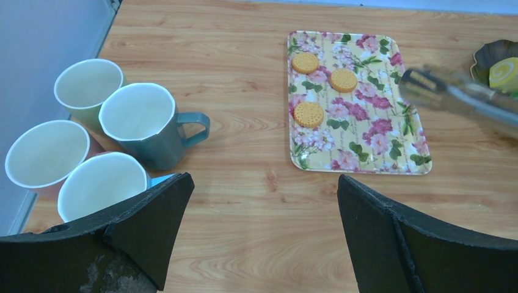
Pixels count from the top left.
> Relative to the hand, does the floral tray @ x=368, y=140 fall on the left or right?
It's right for the floral tray.
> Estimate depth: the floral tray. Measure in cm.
I'd say 41.7 centimeters.
